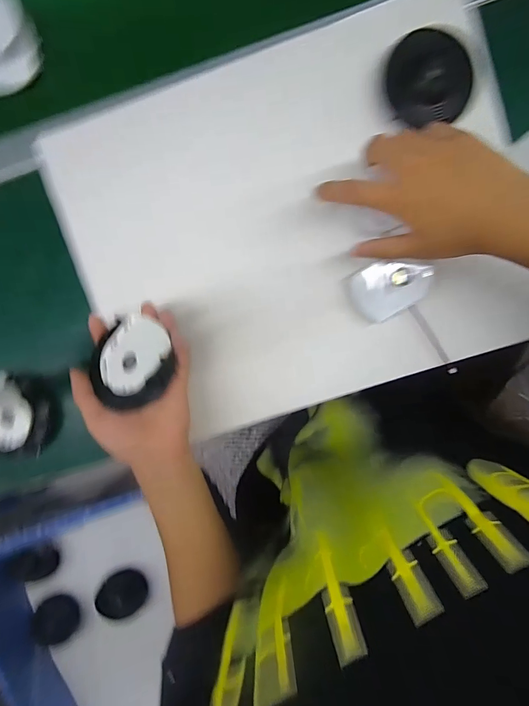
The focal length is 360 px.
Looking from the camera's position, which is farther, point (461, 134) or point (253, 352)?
point (253, 352)

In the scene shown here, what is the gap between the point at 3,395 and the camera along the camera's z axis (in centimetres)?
41.8

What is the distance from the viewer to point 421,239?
0.321 metres

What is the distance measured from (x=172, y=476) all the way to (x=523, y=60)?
2.522ft

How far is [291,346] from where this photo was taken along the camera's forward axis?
1.448 feet

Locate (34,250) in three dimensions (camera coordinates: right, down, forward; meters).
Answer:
(-0.466, -0.208, 0.733)

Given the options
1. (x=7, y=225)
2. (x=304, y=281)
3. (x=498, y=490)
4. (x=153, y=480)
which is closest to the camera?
(x=498, y=490)

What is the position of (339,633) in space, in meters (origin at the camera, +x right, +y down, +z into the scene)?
(0.046, 0.174, 0.225)

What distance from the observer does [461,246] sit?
1.023ft

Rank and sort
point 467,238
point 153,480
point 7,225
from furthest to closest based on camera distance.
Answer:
point 7,225 → point 153,480 → point 467,238

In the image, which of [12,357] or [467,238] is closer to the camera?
[467,238]

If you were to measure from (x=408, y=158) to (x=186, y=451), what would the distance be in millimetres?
335

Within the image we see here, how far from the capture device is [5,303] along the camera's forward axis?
0.691 metres

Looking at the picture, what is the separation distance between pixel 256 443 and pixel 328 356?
0.237 meters

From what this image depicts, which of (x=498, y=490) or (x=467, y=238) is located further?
(x=467, y=238)

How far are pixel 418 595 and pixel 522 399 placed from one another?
0.840m

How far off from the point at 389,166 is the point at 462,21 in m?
0.201

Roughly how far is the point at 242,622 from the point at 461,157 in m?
0.415

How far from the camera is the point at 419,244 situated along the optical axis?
323mm

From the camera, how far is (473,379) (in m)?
0.748

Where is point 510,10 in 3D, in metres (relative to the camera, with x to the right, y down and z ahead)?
(0.367, -0.511, 0.541)

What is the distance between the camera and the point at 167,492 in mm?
362

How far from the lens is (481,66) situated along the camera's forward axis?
1.189 feet
